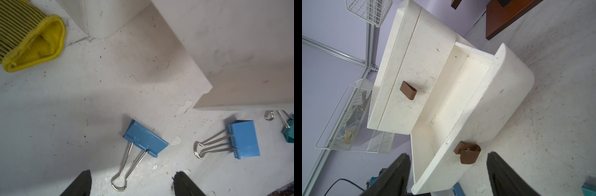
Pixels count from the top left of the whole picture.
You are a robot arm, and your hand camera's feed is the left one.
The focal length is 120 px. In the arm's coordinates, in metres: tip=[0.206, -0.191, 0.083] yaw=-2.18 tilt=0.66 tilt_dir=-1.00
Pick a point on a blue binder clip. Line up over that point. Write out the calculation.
Blue binder clip: at (145, 141)
Where the gripper would land: (121, 158)
Offset right in the picture ≈ 0.028 m
Offset up in the picture ≈ 0.019 m
Picture right, in the arm's axes = (cos(yaw), sin(yaw)) = (cos(-2.18), sin(-2.18)) = (-0.572, -0.820)
Picture up, in the arm's axes = (-sin(yaw), cos(yaw)) = (0.820, -0.572)
Move = offset right × picture right + offset up × picture up = 0.028 × (-0.572, -0.820) + 0.019 × (0.820, -0.572) = (0.000, -0.034) m
Target = tip + move = (0.206, -0.191) + (0.000, -0.034) = (0.206, -0.225) m
Distance to move = √(0.000² + (-0.034)²) = 0.034 m
Lined up before moving (within 0.02 m)? 0.034 ≥ 0.02, so no
